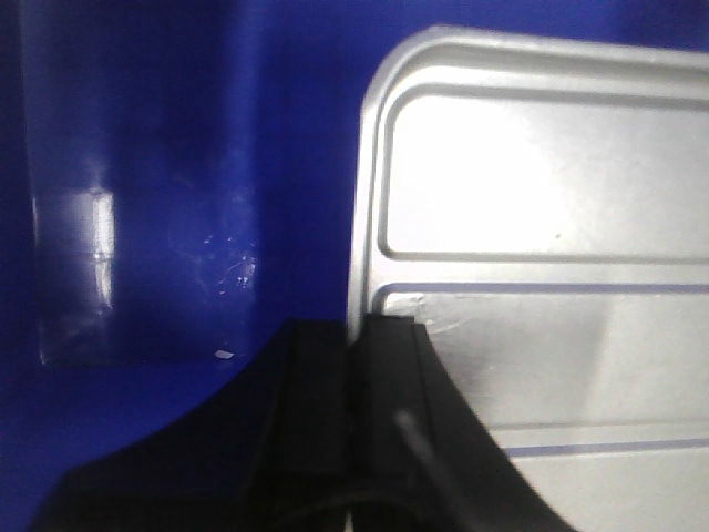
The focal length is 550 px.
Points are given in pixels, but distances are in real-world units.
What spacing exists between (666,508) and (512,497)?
0.437 feet

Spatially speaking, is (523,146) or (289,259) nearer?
(523,146)

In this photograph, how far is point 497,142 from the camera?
12.8 centimetres

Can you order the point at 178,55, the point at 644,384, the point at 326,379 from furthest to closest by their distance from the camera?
the point at 178,55, the point at 644,384, the point at 326,379

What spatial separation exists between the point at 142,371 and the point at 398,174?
0.220m

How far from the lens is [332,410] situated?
0.293 ft

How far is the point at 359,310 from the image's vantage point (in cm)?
12.2

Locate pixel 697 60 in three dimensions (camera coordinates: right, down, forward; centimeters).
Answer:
(8.1, -4.1, 12.6)

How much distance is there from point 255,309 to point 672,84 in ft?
0.757

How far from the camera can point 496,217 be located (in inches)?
5.23

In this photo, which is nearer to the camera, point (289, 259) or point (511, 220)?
point (511, 220)

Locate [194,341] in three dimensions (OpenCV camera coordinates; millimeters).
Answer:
(-83, 57, 309)

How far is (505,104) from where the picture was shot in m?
0.127

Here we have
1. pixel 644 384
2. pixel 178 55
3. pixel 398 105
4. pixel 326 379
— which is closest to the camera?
pixel 326 379

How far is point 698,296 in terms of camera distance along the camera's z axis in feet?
0.491

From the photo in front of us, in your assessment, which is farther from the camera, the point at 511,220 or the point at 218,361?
the point at 218,361

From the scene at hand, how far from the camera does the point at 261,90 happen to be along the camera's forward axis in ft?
0.996

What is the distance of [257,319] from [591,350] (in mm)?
200

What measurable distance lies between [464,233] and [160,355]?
229 millimetres

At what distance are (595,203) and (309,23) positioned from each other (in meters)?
0.206

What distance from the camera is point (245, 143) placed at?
0.992ft

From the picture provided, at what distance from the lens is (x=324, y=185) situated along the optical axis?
298mm

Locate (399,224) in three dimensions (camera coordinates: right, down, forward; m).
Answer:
(0.014, -0.004, 0.129)
